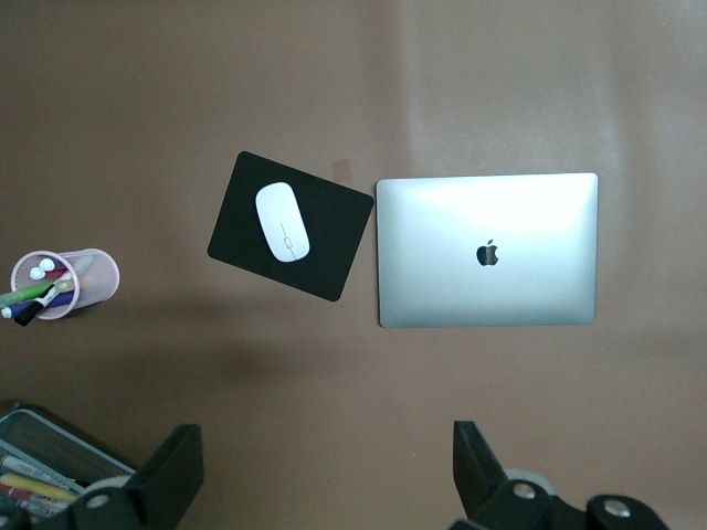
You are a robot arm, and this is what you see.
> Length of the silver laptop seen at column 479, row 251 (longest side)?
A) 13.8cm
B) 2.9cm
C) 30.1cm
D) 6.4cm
C
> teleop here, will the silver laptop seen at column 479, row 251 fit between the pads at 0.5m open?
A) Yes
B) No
A
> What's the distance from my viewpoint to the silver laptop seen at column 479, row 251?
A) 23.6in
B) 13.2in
A
